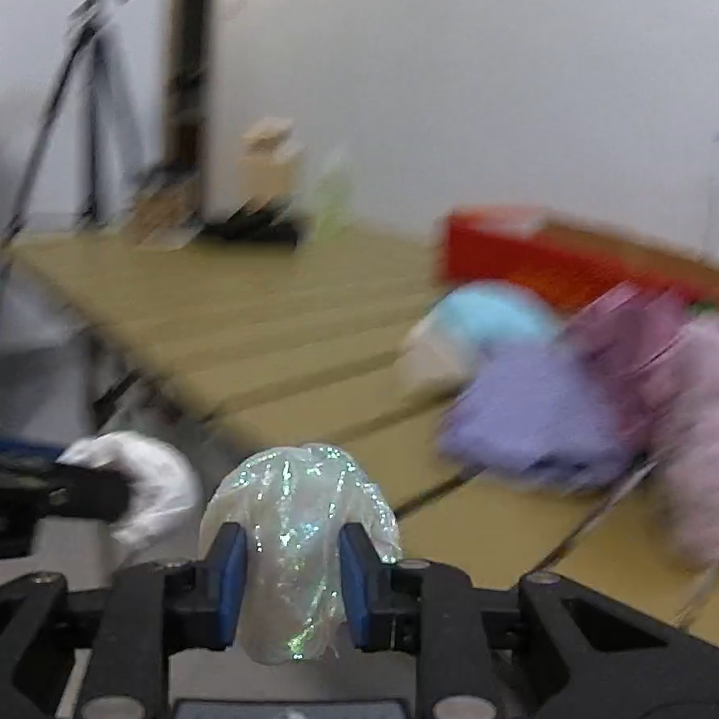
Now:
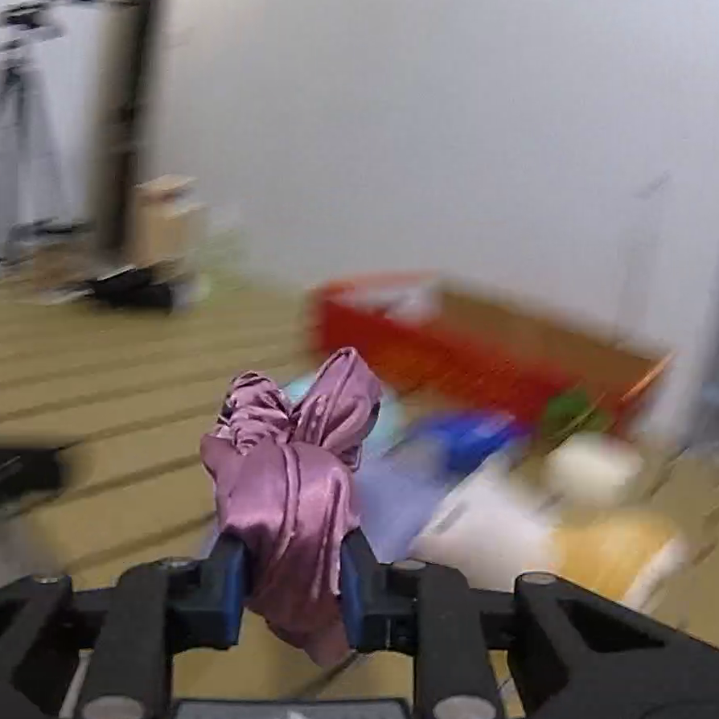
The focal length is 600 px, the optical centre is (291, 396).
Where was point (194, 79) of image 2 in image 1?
[254, 43]
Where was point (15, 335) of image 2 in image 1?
[141, 271]
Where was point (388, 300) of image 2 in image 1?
[513, 226]
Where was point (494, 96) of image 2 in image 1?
[562, 46]
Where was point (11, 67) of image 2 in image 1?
[88, 31]
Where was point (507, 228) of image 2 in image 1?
[584, 175]
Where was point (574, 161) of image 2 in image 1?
[646, 107]
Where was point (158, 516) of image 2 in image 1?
[358, 414]
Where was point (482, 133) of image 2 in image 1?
[552, 82]
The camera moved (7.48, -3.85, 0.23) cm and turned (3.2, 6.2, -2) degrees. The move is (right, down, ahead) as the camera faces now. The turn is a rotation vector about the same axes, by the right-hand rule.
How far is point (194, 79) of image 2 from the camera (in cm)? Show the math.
Same point in image 1: (254, 43)
Lens distortion: too large to triangulate
Depth by eye ≈ 278.4 cm
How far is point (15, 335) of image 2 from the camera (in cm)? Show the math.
Same point in image 1: (141, 271)
Lens distortion: too large to triangulate
Depth by eye ≈ 58.2 cm
